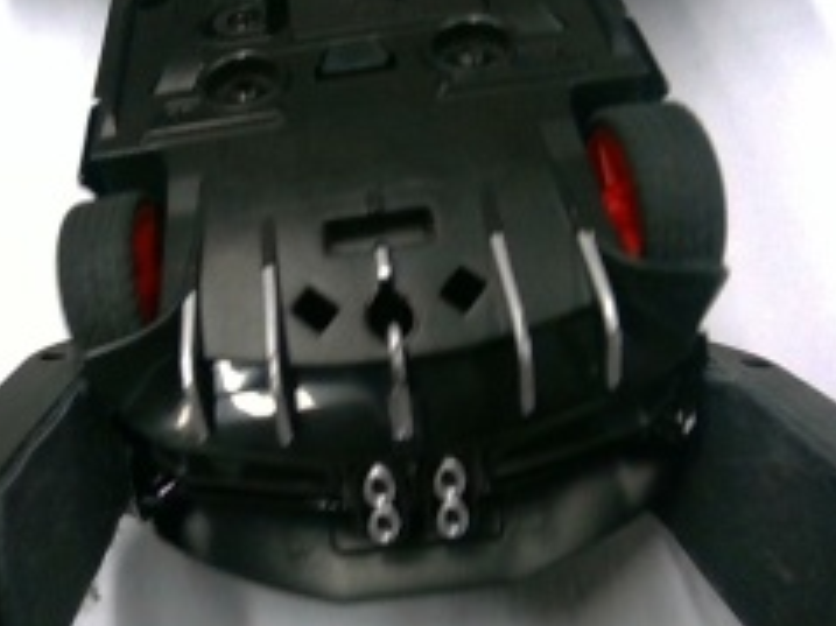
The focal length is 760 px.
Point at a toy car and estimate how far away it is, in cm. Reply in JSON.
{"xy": [390, 253], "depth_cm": 7.3}
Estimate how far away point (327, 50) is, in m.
0.09
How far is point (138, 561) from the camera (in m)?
0.11
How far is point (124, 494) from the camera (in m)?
0.08
